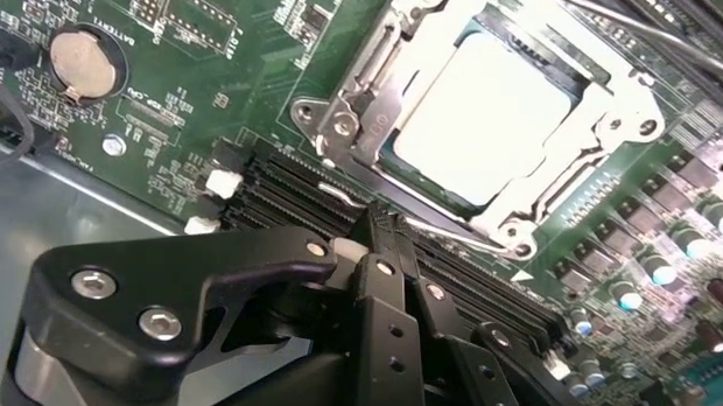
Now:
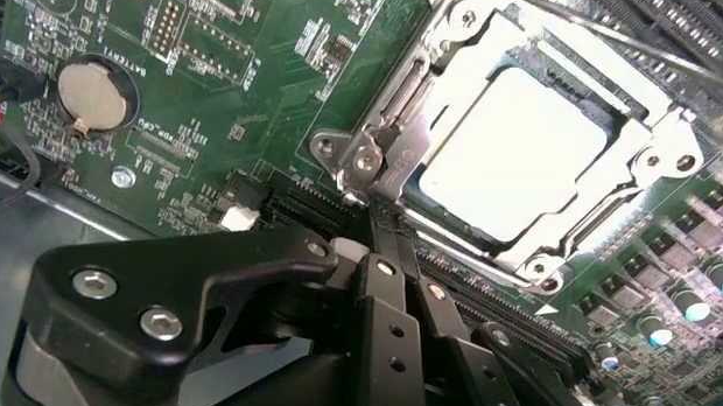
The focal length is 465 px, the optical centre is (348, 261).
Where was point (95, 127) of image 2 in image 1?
[86, 95]
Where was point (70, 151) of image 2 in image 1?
[63, 119]
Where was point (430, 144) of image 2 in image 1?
[403, 109]
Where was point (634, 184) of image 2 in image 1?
[600, 149]
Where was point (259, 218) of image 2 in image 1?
[242, 182]
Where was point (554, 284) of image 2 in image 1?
[528, 249]
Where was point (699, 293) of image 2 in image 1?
[667, 258]
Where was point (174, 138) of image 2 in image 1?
[162, 106]
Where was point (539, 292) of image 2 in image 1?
[514, 257]
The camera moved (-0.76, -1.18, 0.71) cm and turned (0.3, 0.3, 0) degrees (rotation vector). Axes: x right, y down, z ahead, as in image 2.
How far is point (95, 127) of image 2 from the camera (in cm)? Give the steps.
Same point in image 1: (86, 95)
Lens distortion: small
Without the rotation = (86, 95) rotated by (-0.3, -0.3, 0) degrees = (83, 97)
Disparity in y = 97 - 127 = -30 px
Pixels from centre = 97 - 261 = -164 px
Depth = (focal length * move down - pixels from centre * move ahead) / disparity = (465 * (-1.18) - (-164) * 0.71) / (-30) = (-548.7 - (-116.44)) / (-30) = -432.26 / (-30) = 14.4 cm
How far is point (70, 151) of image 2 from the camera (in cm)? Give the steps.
Same point in image 1: (63, 119)
Lens distortion: small
Without the rotation = (63, 119) rotated by (-0.3, -0.3, 0) degrees = (60, 121)
Disparity in y = 121 - 151 = -30 px
Pixels from centre = 121 - 261 = -140 px
Depth = (focal length * move down - pixels from centre * move ahead) / disparity = (465 * (-1.18) - (-140) * 0.71) / (-30) = (-548.7 - (-99.4)) / (-30) = -449.3 / (-30) = 15.0 cm
